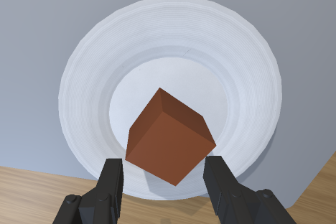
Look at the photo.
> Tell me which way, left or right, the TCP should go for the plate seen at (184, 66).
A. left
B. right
B
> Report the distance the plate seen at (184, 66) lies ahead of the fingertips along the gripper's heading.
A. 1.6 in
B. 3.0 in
B
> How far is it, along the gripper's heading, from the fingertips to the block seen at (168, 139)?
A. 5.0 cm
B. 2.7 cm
B
